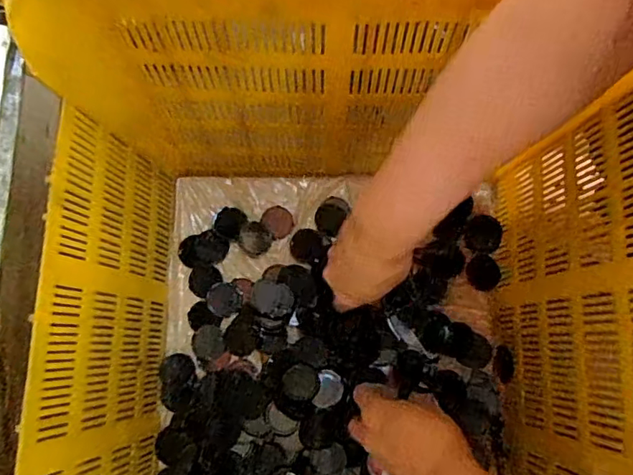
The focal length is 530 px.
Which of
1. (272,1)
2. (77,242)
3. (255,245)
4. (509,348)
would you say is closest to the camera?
(272,1)

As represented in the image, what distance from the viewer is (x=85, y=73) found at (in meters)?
0.381

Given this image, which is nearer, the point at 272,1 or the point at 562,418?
the point at 272,1

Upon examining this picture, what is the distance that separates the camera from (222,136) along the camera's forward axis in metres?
0.505

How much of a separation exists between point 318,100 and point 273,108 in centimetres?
4.3

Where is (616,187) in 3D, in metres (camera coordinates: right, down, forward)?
(0.207, -0.035, 0.366)

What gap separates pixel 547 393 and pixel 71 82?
439 millimetres

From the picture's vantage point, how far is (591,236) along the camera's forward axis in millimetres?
389

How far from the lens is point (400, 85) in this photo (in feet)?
1.373

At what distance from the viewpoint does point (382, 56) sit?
1.262 feet

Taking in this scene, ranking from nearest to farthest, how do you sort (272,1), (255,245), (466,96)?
(466,96) < (272,1) < (255,245)

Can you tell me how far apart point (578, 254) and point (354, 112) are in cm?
21.1

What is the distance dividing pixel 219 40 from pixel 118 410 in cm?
30.8

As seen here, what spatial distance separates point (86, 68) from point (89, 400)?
24.9cm

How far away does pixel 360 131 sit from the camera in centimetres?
48.6

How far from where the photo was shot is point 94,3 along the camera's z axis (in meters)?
0.343

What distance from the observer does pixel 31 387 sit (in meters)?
0.351

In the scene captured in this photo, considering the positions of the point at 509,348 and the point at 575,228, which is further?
the point at 509,348

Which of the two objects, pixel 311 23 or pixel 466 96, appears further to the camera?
pixel 311 23

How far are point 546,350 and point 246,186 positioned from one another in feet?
1.070

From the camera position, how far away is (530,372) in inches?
18.30

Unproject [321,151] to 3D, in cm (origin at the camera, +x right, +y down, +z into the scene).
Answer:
(0.5, -8.5, 52.5)

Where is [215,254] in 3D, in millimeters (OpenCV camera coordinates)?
(-105, 18, 551)
